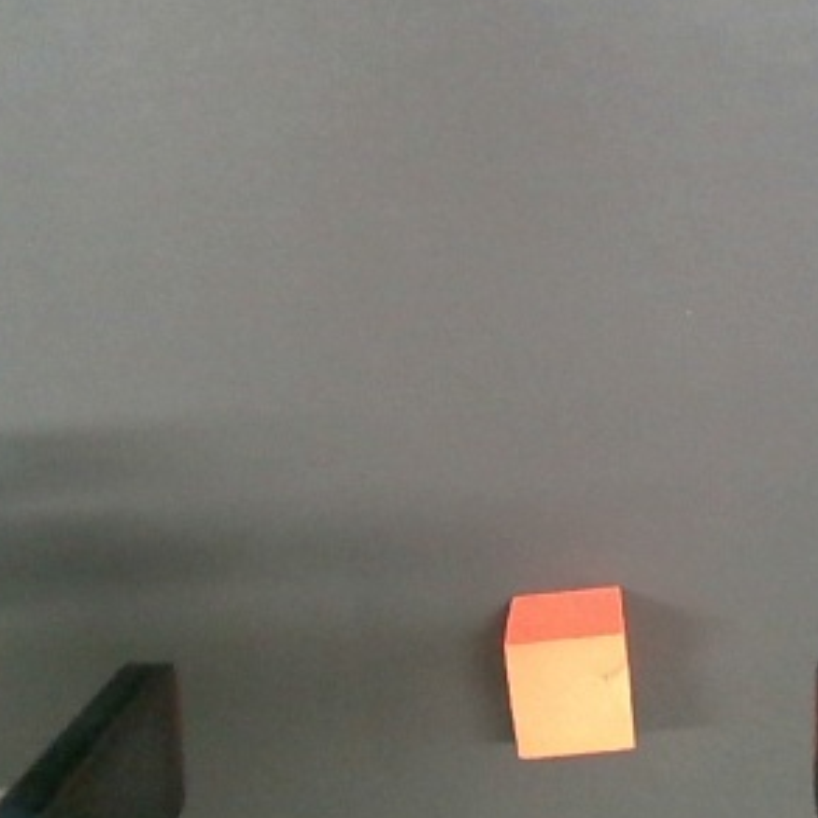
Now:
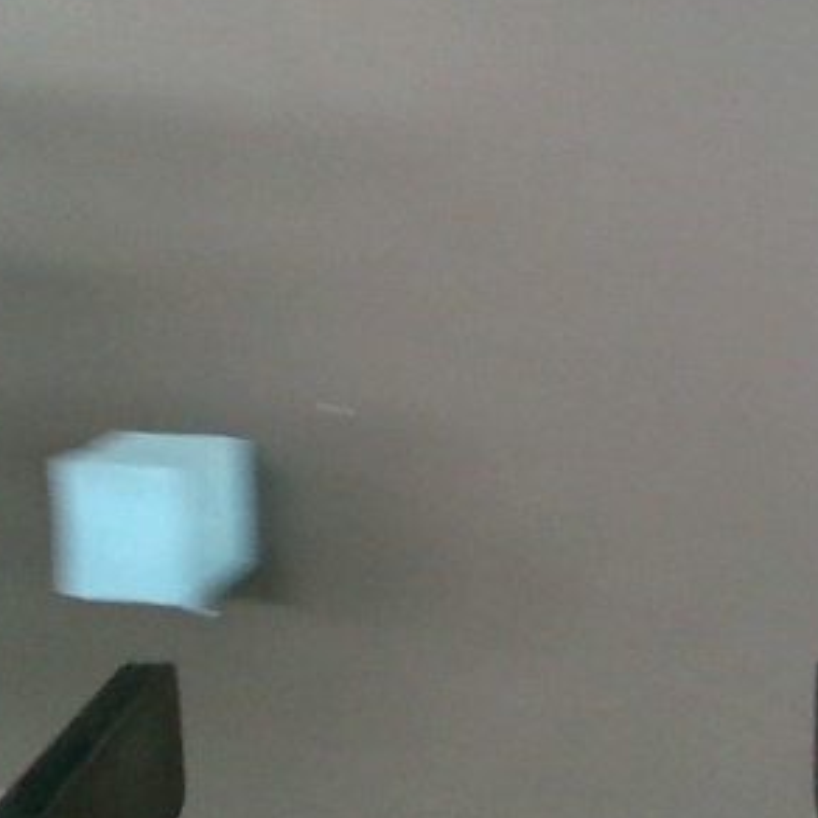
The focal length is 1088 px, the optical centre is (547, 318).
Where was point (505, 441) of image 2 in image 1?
[55, 386]
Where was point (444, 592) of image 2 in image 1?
[39, 524]
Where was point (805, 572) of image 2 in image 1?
[320, 443]
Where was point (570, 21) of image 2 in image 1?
[16, 29]
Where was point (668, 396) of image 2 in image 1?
[173, 321]
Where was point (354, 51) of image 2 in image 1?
out of view
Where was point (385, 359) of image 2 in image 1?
out of view
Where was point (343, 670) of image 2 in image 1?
out of view
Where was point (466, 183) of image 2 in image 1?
out of view
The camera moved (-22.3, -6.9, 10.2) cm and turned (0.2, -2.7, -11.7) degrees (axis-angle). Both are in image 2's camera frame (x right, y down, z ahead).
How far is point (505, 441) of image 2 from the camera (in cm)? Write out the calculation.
Same point in image 1: (55, 386)
Lens distortion: small
With the camera's turn undone = (55, 386) rotated by (-0.2, 2.7, 11.7) degrees = (111, 294)
Disparity in x = 111 - 505 = -394 px
Pixels from centre = 111 - 547 = -436 px
Depth = (focal length * move right - pixels from centre * move ahead) / disparity = (1088 * (-22.3) - (-436) * 10.2) / (-394) = (-24262.4 - (-4447.2)) / (-394) = -19815.2 / (-394) = 50.3 cm
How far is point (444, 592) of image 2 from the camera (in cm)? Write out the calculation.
Same point in image 1: (39, 524)
Lens distortion: small
With the camera's turn undone = (39, 524) rotated by (-0.2, 2.7, 11.7) degrees = (69, 424)
Disparity in x = 69 - 444 = -375 px
Pixels from centre = 69 - 547 = -478 px
Depth = (focal length * move right - pixels from centre * move ahead) / disparity = (1088 * (-22.3) - (-478) * 10.2) / (-375) = (-24262.4 - (-4875.6)) / (-375) = -19386.8 / (-375) = 51.7 cm
